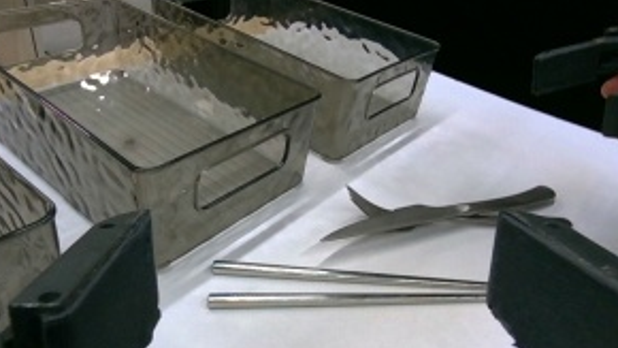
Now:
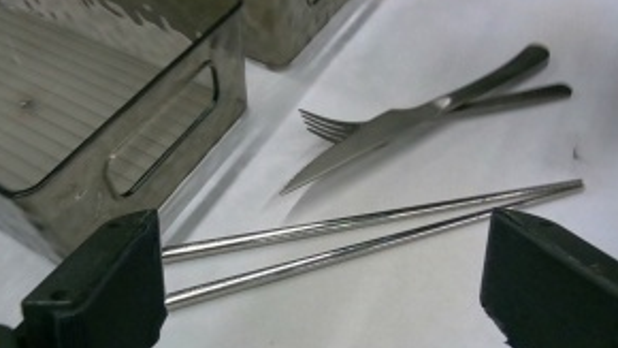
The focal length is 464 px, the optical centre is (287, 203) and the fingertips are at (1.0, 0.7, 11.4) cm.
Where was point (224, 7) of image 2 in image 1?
[307, 97]
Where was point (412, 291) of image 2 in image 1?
[418, 339]
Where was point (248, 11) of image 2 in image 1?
[318, 113]
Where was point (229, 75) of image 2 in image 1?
[296, 149]
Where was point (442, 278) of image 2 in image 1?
[445, 336]
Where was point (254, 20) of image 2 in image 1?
[322, 120]
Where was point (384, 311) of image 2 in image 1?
out of view
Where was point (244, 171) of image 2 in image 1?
[290, 225]
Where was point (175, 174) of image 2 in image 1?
[237, 211]
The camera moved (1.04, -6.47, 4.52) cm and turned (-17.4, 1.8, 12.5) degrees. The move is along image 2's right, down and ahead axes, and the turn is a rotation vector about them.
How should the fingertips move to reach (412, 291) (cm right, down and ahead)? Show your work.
Match in image 1: (418, 339)
Lens distortion: small
Without the rotation = (418, 339) rotated by (17.4, -1.8, -12.5) degrees = (409, 167)
Shift in y = 167 − 291 = -124 px
Pixels from centre = 167 − 203 = -36 px
Depth = (focal length × move down − pixels from centre × move ahead) / shift = (464 × (-6.47) − (-36) × 4.52) / (-124) = (-3002.08 − (-162.72)) / (-124) = -2839.36 / (-124) = 22.9 cm
Right of the camera = (x − centre x) × depth / focal length = (412 − 287) × 22.9 / 464 = 6.2 cm
Down from the camera = (y − centre y) × depth / focal length = (291 − 203) × 22.9 / 464 = 4.3 cm
From the fingertips = (right, down, depth) − fingertips = (6.2, 4.3, 22.9) − (1.0, 0.7, 11.4) = (5.2, 3.6, 11.5) cm
Would closing now pinch that exact spot? no
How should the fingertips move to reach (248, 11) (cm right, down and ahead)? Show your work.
Match in image 1: (318, 113)
Lens distortion: small
Without the rotation = (318, 113) rotated by (17.4, -1.8, -12.5) degrees = (267, -50)
Shift in y = -50 − 11 = -61 px
Pixels from centre = -50 − 203 = -253 px
Depth = (focal length × move down − pixels from centre × move ahead) / shift = (464 × (-6.47) − (-253) × 4.52) / (-61) = (-3002.08 − (-1143.56)) / (-61) = -1858.52 / (-61) = 30.5 cm
Right of the camera = (x − centre x) × depth / focal length = (248 − 287) × 30.5 / 464 = -2.6 cm
Down from the camera = (y − centre y) × depth / focal length = (11 − 203) × 30.5 / 464 = -12.6 cm
From the fingertips = (right, down, depth) − fingertips = (-2.6, -12.6, 30.5) − (1.0, 0.7, 11.4) = (-3.6, -13.3, 19.1) cm
Would closing now pinch that exact spot? no
